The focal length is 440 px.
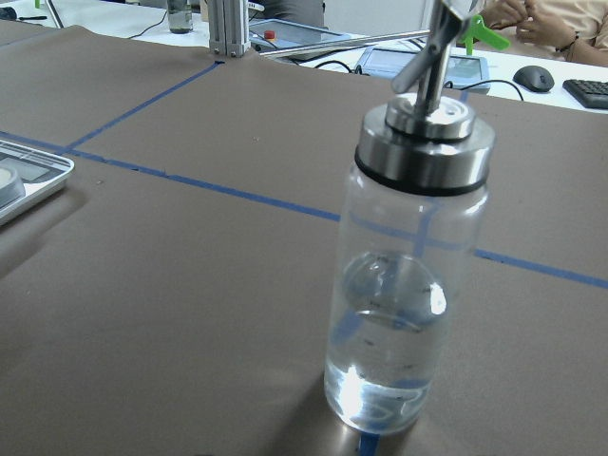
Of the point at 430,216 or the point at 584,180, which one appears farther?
the point at 584,180

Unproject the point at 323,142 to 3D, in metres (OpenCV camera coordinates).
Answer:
(0.022, -0.102, 0.529)

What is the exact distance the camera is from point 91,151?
482 mm

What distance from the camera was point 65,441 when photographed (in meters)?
0.230

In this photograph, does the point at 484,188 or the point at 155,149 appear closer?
the point at 484,188

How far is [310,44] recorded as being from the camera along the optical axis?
1.127 m

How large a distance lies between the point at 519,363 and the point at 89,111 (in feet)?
1.832

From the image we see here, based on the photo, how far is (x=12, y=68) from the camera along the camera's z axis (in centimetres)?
68.9

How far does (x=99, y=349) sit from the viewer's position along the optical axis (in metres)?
0.277

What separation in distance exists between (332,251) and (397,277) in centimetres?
18.6

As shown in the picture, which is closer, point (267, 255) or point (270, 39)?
point (267, 255)

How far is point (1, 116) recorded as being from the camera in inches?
21.50

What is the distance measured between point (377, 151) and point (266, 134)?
394mm

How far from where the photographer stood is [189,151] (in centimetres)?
49.3

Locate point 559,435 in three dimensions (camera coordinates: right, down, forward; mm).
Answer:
(143, 118, 246)

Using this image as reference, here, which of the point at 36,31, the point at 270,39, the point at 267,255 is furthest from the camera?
the point at 270,39

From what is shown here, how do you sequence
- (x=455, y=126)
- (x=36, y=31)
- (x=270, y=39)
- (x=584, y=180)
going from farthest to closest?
(x=270, y=39), (x=36, y=31), (x=584, y=180), (x=455, y=126)

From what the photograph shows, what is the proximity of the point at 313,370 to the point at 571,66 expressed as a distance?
123.9 centimetres

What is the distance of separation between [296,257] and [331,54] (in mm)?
881

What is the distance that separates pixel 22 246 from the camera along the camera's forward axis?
0.350 meters

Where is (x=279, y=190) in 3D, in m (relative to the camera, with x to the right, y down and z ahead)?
(-0.025, -0.036, 0.438)

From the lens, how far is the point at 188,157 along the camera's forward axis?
483mm

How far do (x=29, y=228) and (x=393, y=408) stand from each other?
32.5cm
